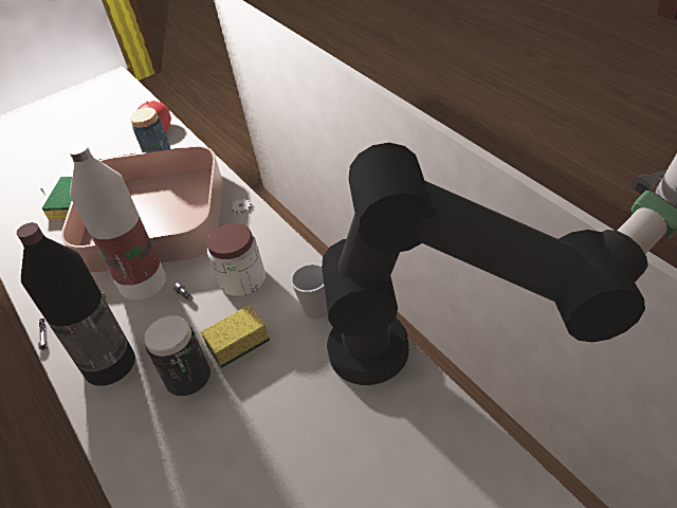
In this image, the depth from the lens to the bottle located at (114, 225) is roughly 116.1 cm.
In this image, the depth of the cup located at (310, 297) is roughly 114.3 cm.
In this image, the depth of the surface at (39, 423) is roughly 189.0 cm.
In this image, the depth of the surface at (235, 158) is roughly 265.6 cm.
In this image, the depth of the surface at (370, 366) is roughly 106.2 cm.
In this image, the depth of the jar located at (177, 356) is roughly 104.3 cm.
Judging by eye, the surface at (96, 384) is 115.1 cm from the camera.
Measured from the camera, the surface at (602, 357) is 125.5 cm away.
